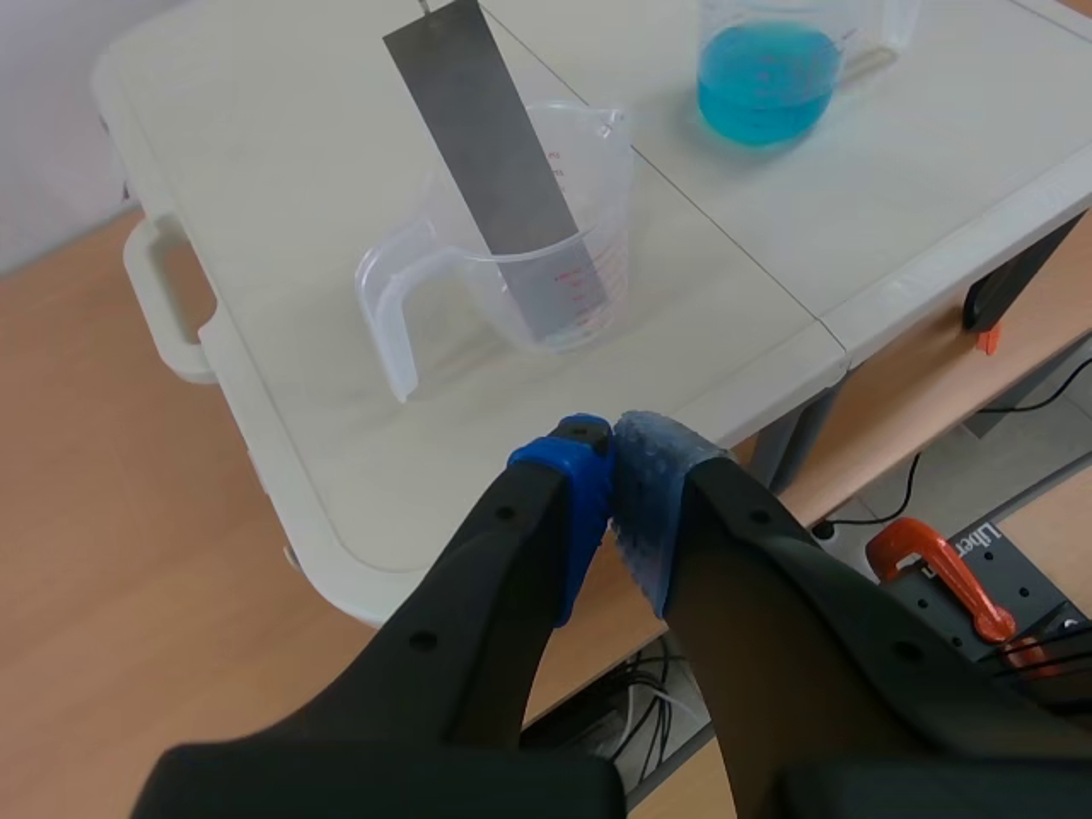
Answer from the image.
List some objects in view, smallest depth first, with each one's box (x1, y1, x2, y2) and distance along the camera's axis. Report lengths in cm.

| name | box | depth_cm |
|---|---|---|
| gray metal plate | [384, 0, 606, 340] | 28.5 |
| clear plastic measuring cup | [357, 102, 633, 401] | 29.4 |
| clear plastic measuring cup | [698, 0, 920, 145] | 34.3 |
| red clamp | [865, 519, 1017, 643] | 47.7 |
| red clamp | [976, 322, 1002, 357] | 54.4 |

